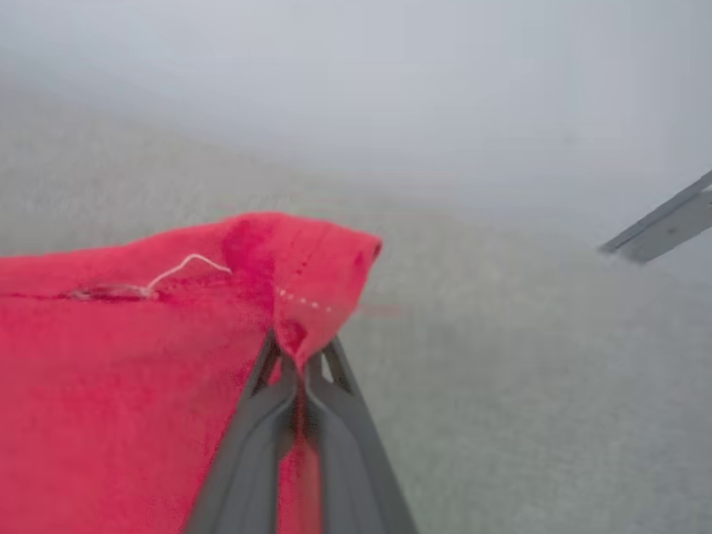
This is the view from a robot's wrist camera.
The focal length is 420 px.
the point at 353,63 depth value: 32 centimeters
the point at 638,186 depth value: 39 centimeters
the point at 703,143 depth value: 33 centimeters
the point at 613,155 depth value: 36 centimeters
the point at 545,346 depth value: 25 centimeters
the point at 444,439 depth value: 22 centimeters
